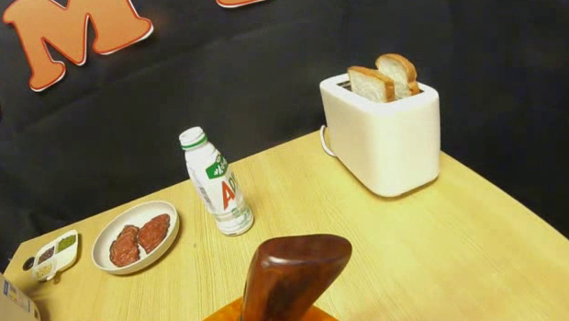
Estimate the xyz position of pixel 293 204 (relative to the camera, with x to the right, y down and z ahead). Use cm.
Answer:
(1.5, 8.3, 48.8)

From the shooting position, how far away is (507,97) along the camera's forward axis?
61.8 centimetres

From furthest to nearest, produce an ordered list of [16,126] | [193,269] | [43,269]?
[16,126] → [43,269] → [193,269]

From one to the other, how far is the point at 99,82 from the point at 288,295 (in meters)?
0.72

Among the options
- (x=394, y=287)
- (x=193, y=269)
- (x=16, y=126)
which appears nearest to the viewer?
(x=394, y=287)

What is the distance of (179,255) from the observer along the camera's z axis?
443 mm

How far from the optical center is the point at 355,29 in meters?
0.66

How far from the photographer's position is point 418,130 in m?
0.35

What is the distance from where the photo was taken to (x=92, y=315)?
1.125 feet

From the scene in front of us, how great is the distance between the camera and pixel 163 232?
19.45 inches

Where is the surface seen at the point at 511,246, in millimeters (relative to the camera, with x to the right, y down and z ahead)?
(278, 114, 263)

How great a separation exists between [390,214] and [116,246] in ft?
1.66

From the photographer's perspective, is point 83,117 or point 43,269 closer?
point 43,269

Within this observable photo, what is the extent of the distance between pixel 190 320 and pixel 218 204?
7.59 inches

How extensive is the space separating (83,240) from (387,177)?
68.1 cm

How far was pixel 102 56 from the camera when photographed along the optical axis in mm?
555

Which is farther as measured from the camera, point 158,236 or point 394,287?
point 158,236

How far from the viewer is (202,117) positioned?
2.266 ft

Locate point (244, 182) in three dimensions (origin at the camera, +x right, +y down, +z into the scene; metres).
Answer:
(-0.082, 0.052, 0.602)

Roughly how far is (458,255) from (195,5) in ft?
2.33

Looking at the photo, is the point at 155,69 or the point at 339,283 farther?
the point at 155,69

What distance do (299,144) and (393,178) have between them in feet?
1.09

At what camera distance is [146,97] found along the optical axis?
2.078 ft
